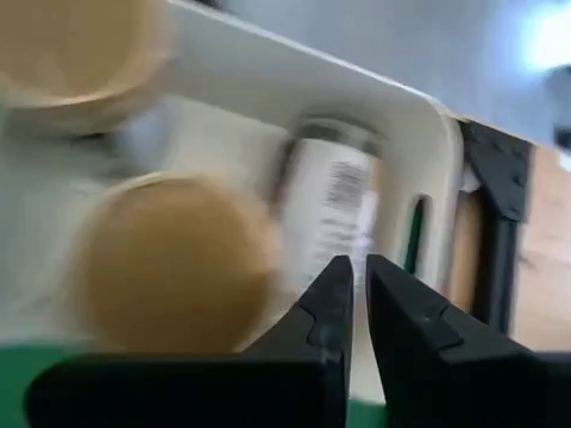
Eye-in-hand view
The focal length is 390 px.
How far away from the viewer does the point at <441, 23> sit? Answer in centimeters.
Maybe 115.6 centimeters.

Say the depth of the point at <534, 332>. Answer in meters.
Looks like 0.269 meters.

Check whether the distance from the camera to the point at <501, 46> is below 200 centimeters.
Yep

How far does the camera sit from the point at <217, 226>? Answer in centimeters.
12.2 centimeters.

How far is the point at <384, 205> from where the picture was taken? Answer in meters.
Estimated at 0.217 meters.

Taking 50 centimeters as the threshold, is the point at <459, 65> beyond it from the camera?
Yep

